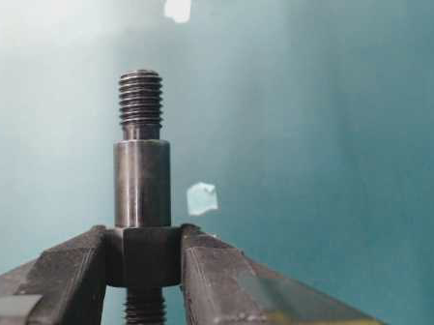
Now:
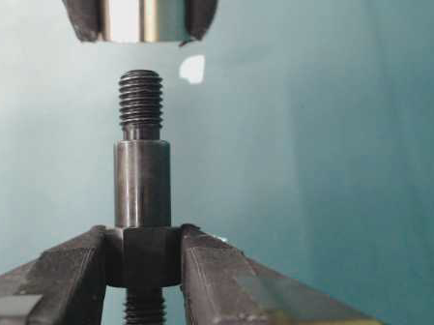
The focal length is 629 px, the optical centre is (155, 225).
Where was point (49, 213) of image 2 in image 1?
[31, 161]
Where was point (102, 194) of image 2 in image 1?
[85, 141]
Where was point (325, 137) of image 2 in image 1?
[316, 78]
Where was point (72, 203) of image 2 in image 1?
[53, 151]
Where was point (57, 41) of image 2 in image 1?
out of view
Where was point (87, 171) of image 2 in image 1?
[69, 117]
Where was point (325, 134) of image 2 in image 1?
[316, 75]
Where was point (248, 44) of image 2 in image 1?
out of view
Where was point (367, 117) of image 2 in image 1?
[360, 56]
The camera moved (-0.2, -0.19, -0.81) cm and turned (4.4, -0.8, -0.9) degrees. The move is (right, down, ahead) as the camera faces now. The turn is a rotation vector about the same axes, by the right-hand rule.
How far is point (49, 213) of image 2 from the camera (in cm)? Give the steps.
Same point in image 1: (31, 161)
Lens distortion: small
With the camera's turn undone = (31, 161) rotated by (-4.4, 0.8, 0.9) degrees = (41, 208)
Shift in x = 41 - 49 = -8 px, too small to triangulate
Depth by eye ~ 27.4 cm
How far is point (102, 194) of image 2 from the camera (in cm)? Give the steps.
Same point in image 1: (85, 141)
Lens distortion: small
With the camera's turn undone = (85, 141) rotated by (-4.4, 0.8, 0.9) degrees = (95, 189)
Shift in x = 95 - 102 = -7 px, too small to triangulate
Depth by eye ~ 27.5 cm
